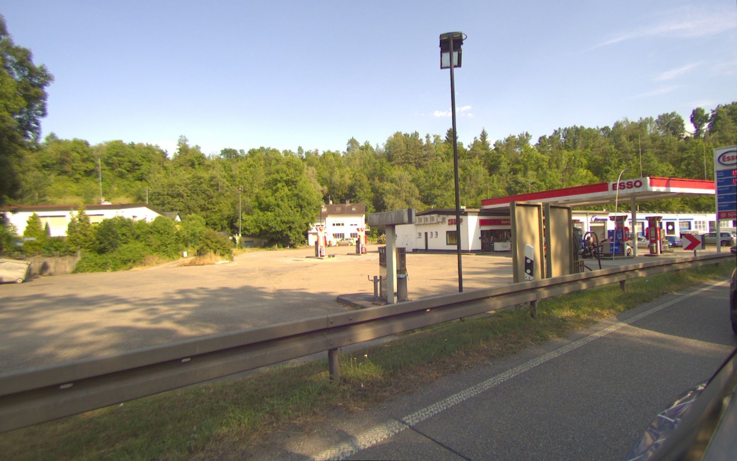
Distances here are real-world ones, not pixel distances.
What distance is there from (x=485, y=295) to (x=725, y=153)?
923 inches

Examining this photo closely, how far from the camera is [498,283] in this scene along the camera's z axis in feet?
47.8

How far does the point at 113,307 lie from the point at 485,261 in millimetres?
22777

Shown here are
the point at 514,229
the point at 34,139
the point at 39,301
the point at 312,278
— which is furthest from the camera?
the point at 34,139

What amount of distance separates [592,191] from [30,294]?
33.6 m

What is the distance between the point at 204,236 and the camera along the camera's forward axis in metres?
38.1

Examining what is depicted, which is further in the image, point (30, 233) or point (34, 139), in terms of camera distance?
point (30, 233)

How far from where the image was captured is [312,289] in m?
14.4

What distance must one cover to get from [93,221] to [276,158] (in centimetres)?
3035

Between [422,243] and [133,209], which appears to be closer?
[422,243]

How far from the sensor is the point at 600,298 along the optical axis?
7662 mm

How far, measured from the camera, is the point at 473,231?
37.9 meters

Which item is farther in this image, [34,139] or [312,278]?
[34,139]

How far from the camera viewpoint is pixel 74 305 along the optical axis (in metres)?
12.0

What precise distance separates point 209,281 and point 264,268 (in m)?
7.09

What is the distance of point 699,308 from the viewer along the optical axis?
7.10 metres

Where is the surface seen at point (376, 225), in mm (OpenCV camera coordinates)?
(348, -26, 10445)

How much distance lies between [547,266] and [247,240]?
7225 centimetres

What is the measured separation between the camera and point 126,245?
40805 millimetres

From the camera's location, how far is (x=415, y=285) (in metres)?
14.4

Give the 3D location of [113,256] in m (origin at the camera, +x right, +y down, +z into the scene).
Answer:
(-25.16, 2.90, 38.31)

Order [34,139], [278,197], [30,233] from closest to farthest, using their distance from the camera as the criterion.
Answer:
[34,139] → [30,233] → [278,197]

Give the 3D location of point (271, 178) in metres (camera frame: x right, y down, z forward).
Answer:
(-16.58, -8.26, 68.80)
